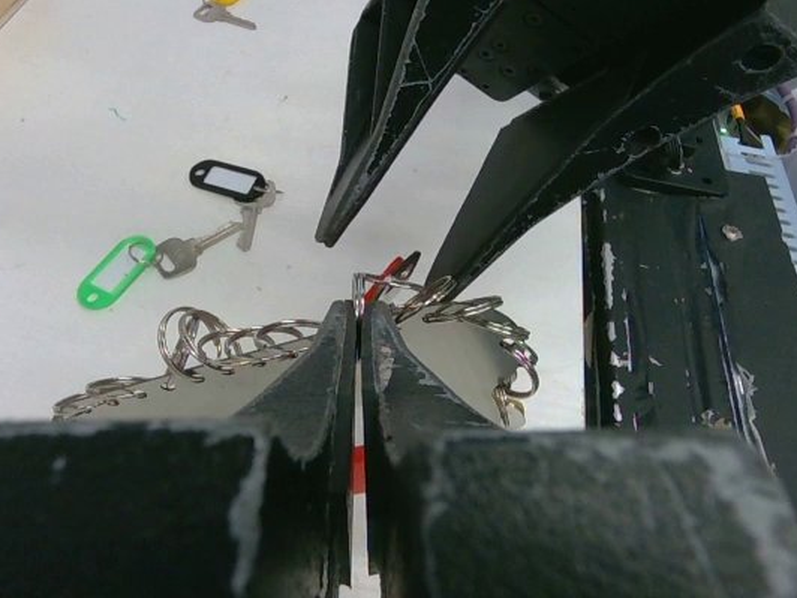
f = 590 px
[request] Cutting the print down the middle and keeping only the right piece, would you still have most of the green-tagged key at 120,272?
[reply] no
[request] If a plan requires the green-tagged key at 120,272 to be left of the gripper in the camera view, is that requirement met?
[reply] yes
